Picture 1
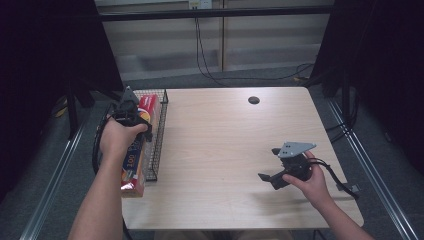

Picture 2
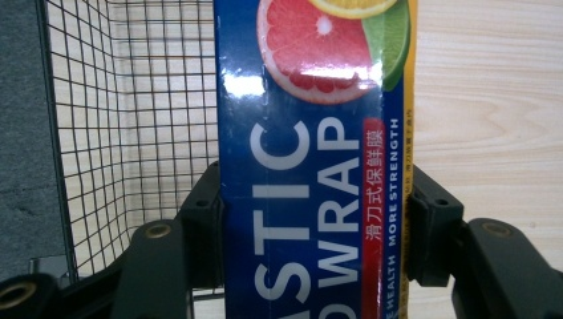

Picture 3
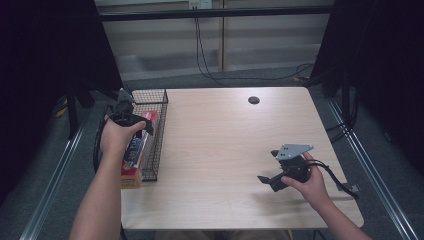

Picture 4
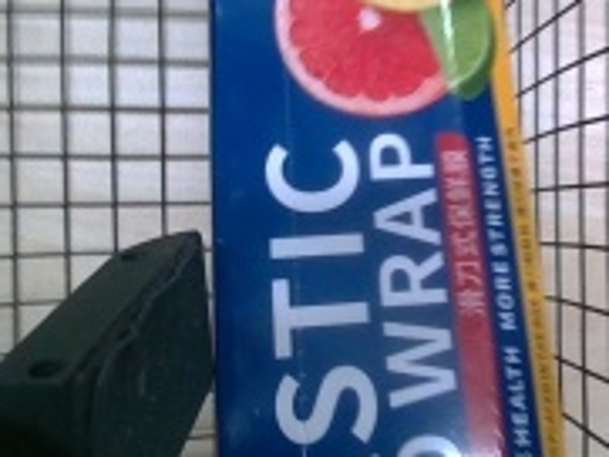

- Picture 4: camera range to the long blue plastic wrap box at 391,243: 10.7 centimetres.
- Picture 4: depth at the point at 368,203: 10.9 centimetres.
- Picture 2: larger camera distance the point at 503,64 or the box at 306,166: The point at 503,64.
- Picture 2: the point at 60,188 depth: 15.1 centimetres.
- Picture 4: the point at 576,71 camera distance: 21.4 centimetres.
